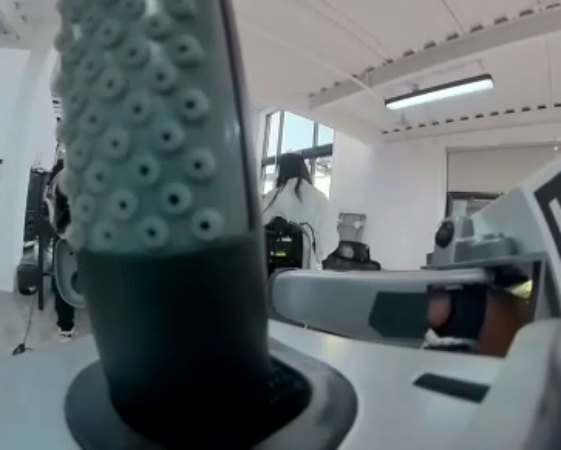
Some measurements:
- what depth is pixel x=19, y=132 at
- around 1.114 meters
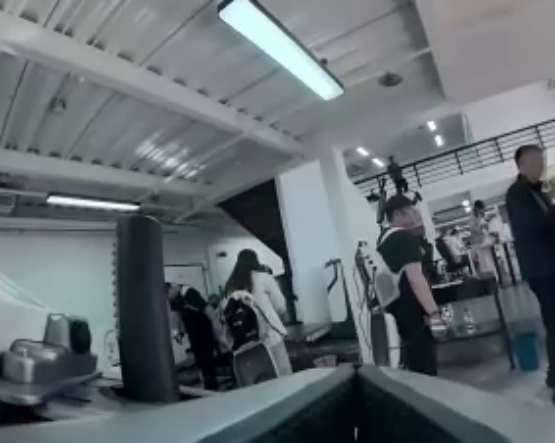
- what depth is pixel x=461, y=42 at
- around 1.939 meters
